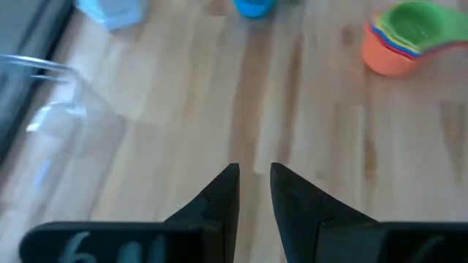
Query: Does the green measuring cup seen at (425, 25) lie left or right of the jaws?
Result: right
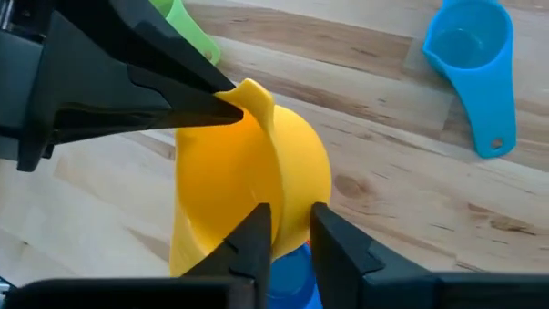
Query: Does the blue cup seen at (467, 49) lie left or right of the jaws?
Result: right
